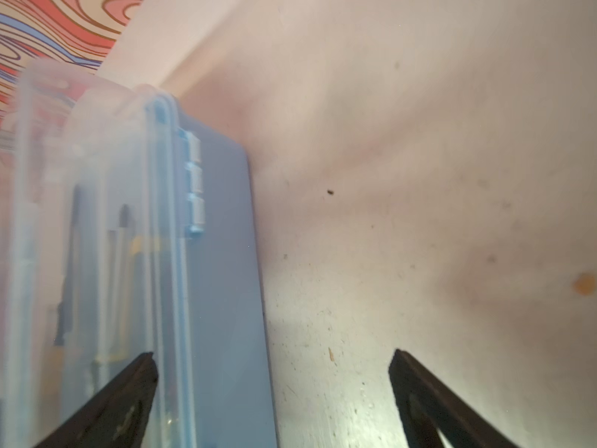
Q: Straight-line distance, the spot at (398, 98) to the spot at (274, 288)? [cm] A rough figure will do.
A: 13 cm
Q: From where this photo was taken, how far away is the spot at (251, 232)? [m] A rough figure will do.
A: 0.18 m
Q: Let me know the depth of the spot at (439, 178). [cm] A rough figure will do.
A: 13 cm
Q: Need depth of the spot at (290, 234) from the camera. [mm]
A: 172 mm
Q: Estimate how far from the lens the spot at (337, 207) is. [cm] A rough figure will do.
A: 16 cm
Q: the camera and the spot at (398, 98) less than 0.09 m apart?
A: No
